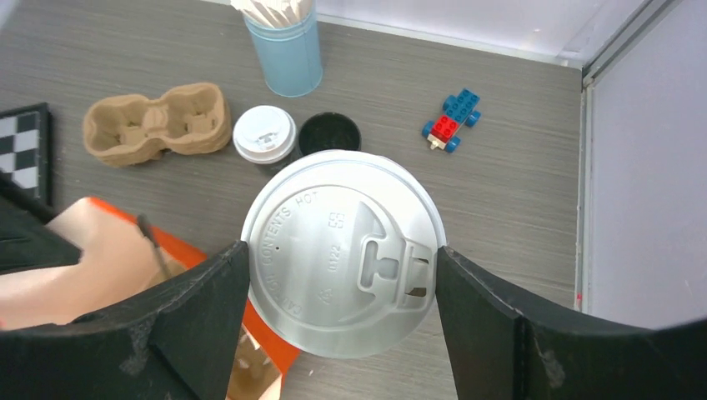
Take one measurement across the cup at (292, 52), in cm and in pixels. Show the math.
Actual span ≈ 9.8 cm
Edges: (258, 58), (319, 49)
Span in the image = sqrt((319 - 258)^2 + (58 - 49)^2) = 62 px
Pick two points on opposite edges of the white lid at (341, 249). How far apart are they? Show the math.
Actual span ≈ 8.3 cm
Edges: (317, 354), (364, 153)
Span in the image = sqrt((364 - 317)^2 + (354 - 153)^2) = 206 px
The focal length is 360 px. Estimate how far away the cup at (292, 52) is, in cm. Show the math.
Distance from the camera = focal length * actual span / span in the image = 360 * 9.8 / 62 = 56.9 cm
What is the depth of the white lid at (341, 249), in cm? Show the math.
Distance from the camera = focal length * actual span / span in the image = 360 * 8.3 / 206 = 14.5 cm
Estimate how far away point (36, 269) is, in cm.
26.5
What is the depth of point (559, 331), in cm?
6.0
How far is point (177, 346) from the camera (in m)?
0.082
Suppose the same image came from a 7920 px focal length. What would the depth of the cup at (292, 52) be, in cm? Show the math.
Distance from the camera = focal length * actual span / span in the image = 7920 * 9.8 / 62 = 1251.9 cm
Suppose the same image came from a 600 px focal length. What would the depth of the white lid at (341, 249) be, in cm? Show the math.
Distance from the camera = focal length * actual span / span in the image = 600 * 8.3 / 206 = 24.2 cm
